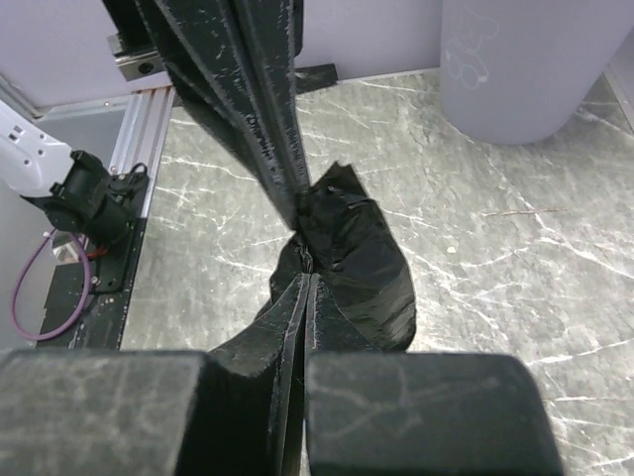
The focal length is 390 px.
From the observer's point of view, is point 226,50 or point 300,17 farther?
point 300,17

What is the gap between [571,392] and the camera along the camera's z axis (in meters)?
0.40

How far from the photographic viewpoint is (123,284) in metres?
0.54

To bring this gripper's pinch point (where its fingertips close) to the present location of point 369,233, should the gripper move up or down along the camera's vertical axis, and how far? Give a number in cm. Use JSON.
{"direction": "up", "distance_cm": 1.9}

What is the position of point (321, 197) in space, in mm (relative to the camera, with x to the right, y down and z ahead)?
(-1, -14, 141)

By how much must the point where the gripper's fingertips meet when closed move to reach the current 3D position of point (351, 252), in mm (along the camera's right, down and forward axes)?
(16, -12, 4)

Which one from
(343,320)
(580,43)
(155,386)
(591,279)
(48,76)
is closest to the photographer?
(155,386)

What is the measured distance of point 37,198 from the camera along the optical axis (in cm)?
44.9

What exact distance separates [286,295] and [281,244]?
0.42 m

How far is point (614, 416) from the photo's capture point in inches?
15.20

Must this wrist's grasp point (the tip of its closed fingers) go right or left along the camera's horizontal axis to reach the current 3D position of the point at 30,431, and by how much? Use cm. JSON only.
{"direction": "left", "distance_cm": 1.8}

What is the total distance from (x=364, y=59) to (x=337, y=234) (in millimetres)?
610

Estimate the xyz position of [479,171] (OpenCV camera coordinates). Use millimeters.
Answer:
(216, -90, 539)

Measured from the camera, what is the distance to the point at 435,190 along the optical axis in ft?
1.76

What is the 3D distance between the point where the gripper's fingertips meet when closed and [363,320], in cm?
4.2

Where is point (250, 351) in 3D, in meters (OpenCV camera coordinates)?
(-0.015, 0.023, 0.078)

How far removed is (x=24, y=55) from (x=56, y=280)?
1.327 ft

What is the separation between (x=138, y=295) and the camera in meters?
0.53

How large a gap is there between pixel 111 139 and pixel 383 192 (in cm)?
49.0

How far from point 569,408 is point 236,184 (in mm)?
502

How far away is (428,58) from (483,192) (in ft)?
0.96

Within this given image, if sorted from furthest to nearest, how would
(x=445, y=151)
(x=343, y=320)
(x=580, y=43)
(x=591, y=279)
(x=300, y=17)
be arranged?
(x=445, y=151), (x=591, y=279), (x=580, y=43), (x=300, y=17), (x=343, y=320)

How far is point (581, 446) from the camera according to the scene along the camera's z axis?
0.38m

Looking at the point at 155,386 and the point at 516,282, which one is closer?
the point at 155,386

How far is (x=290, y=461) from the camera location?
0.258ft

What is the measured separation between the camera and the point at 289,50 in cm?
12.1

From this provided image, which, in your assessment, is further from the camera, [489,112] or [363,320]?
[489,112]
